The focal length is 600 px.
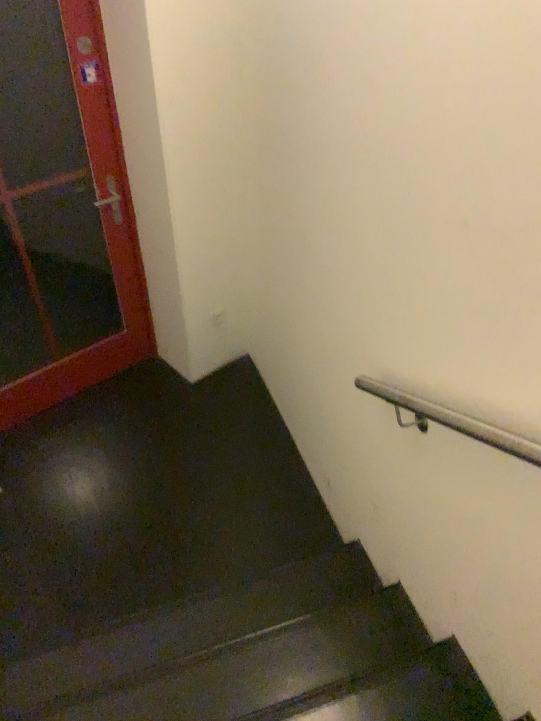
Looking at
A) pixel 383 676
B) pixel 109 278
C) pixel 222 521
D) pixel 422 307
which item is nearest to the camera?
pixel 422 307

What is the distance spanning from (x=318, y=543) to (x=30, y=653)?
1.07 meters

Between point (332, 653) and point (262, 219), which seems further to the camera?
point (262, 219)

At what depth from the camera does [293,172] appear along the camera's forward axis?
2088 mm

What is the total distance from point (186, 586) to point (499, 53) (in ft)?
6.46

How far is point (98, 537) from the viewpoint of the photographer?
2.47 m

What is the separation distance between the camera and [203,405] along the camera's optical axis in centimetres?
304

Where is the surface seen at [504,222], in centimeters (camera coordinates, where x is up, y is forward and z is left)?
(24, 110, -43)

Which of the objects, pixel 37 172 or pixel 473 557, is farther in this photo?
pixel 37 172

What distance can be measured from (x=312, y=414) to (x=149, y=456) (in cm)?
83

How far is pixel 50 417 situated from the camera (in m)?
2.97

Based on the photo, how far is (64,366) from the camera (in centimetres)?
303

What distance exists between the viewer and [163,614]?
6.86 feet

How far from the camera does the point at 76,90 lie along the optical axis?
246 cm

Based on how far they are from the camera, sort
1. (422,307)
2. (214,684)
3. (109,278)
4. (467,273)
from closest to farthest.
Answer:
(467,273)
(422,307)
(214,684)
(109,278)

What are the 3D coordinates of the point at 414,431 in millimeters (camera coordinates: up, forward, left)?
(-215, 1651, -398)

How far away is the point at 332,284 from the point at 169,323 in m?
1.32

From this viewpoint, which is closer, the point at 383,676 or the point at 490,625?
the point at 490,625

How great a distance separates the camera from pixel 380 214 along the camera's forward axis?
154 cm

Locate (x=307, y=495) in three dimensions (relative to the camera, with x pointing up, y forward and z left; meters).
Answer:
(-0.62, 2.63, -0.17)

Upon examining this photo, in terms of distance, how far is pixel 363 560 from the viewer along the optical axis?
7.27ft

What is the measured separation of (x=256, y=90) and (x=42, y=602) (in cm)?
208

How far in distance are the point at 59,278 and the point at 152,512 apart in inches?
73.6
